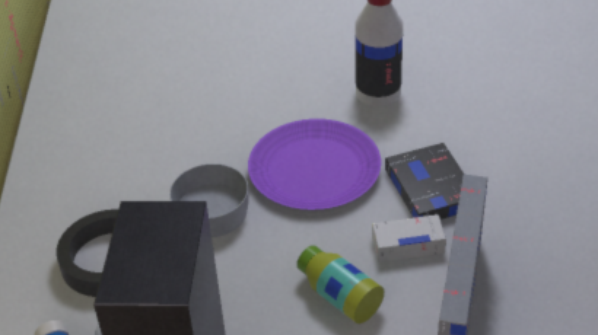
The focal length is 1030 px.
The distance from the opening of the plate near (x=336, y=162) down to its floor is 1.0 cm.
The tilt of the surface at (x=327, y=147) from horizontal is 1°.
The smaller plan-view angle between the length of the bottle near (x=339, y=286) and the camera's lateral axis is 47°.
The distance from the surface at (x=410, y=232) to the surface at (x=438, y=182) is 8.5 cm.
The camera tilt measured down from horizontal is 43°.
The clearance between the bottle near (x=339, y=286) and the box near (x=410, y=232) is 3.8 cm.
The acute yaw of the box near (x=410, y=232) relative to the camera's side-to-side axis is 8°.
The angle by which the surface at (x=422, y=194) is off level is 0°.
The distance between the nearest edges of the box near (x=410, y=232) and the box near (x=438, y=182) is 0.7 cm.
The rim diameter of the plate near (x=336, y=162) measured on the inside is 14.9 cm.
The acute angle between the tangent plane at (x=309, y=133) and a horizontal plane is 21°.
